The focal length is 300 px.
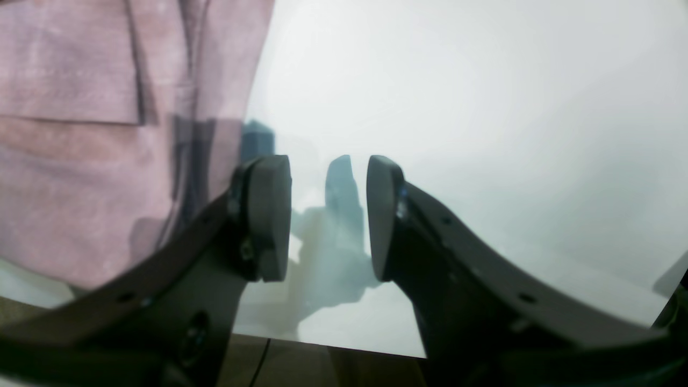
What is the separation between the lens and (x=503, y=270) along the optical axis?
0.062 meters

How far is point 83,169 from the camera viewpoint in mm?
104

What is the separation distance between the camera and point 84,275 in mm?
122

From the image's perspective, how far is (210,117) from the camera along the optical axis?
0.366ft

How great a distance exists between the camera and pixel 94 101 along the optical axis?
9.5cm

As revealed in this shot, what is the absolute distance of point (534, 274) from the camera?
8.10 inches

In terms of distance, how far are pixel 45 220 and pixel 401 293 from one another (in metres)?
0.175

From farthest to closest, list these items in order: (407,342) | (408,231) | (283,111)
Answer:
(407,342) > (283,111) > (408,231)

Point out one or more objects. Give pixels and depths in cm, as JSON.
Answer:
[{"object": "T-shirt", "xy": [80, 160], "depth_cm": 10.3}]

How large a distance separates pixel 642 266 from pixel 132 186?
1.156ft

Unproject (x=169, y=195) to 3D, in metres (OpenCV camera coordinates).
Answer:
(-0.067, 0.001, 0.112)

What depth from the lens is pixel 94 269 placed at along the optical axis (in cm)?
12.0

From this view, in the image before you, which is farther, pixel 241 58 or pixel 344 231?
pixel 344 231

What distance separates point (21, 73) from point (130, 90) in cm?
3.5

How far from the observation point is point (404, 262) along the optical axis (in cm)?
8.6

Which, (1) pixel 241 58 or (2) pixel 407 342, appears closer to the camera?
(1) pixel 241 58

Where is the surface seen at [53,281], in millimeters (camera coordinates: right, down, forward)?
(-128, 39, 127)

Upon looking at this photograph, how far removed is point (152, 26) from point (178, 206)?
2.50 inches
